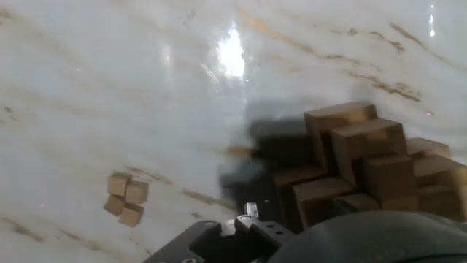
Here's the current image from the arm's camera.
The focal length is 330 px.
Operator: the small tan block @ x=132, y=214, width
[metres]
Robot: approx. 0.022 metres
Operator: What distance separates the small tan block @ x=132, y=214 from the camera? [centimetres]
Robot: approx. 38.5 centimetres
